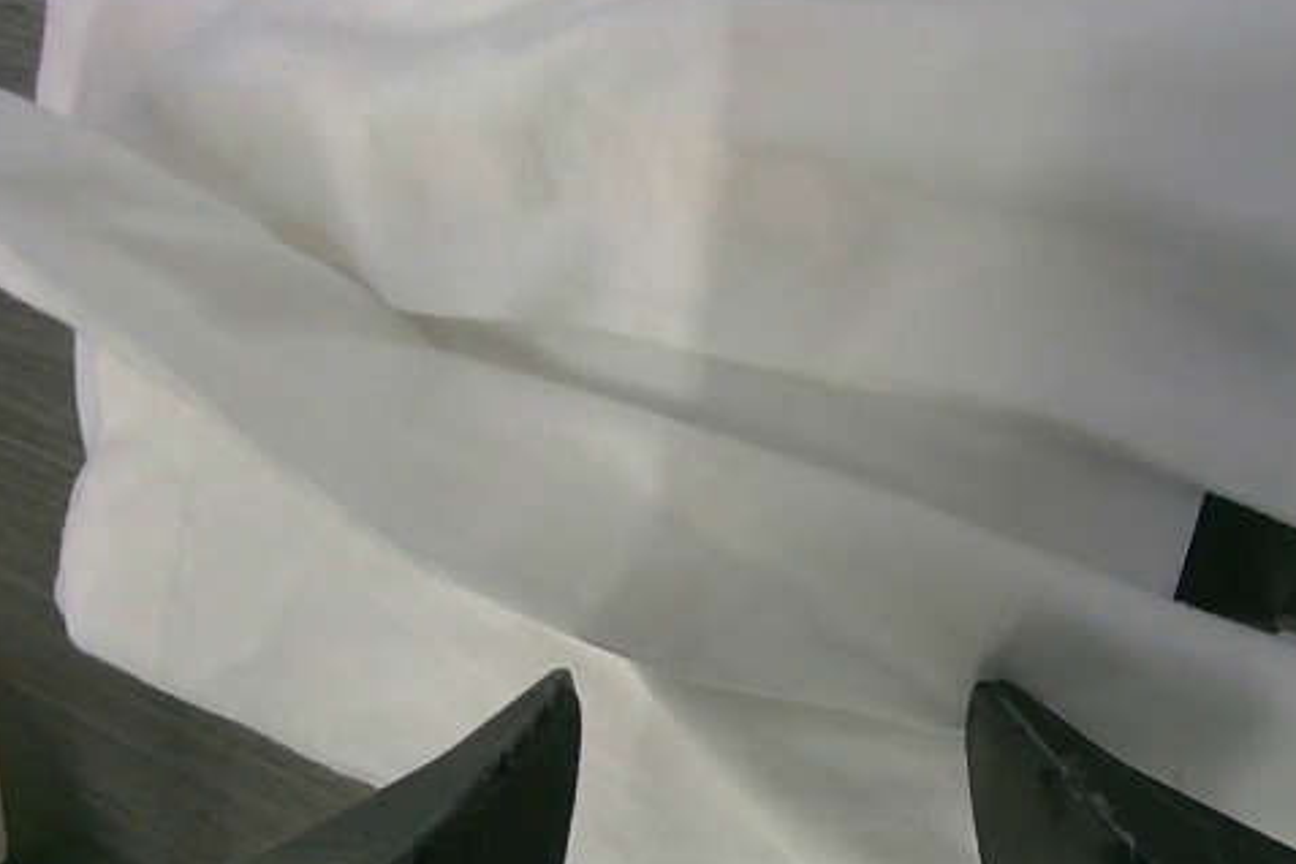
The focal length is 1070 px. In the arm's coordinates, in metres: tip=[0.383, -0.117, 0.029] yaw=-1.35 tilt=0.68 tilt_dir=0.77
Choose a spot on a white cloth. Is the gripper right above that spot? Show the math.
White cloth: at (759, 324)
Spot straight below the gripper: (803, 686)
Error right in the picture ≈ -0.009 m
Error up in the picture ≈ 0.051 m
Picture right, in the arm's axes = (cos(yaw), sin(yaw)) = (cos(-1.35), sin(-1.35)) = (0.219, -0.976)
Picture up, in the arm's axes = (-sin(yaw), cos(yaw)) = (0.976, 0.219)
Move = error right * picture right + error up * picture up = -0.009 * (0.219, -0.976) + 0.051 * (0.976, 0.219) = (0.048, 0.020) m
New position = tip + move = (0.383, -0.117) + (0.048, 0.020) = (0.431, -0.097) m
Distance to move = sqrt(0.048^2 + 0.020^2) = 0.052 m
Lined up (within 0.02 m)? 0.052 >= 0.02, so no
